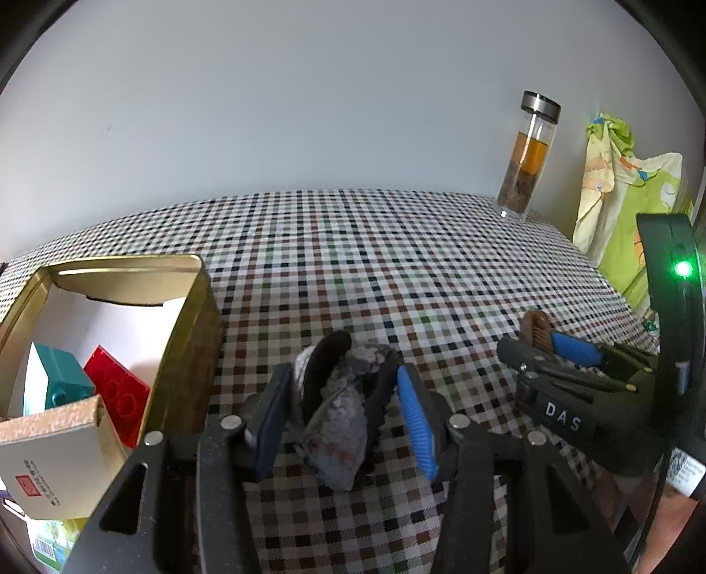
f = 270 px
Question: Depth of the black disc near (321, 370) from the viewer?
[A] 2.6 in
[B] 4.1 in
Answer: B

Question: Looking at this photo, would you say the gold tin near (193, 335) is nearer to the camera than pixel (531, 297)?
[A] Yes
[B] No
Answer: A

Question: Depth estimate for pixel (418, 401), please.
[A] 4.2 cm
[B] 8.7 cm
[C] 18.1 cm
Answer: B

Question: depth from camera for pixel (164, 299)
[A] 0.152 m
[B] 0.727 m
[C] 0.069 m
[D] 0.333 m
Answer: A

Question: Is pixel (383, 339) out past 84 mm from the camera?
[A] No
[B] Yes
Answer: B

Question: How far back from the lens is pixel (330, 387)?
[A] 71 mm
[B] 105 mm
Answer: B

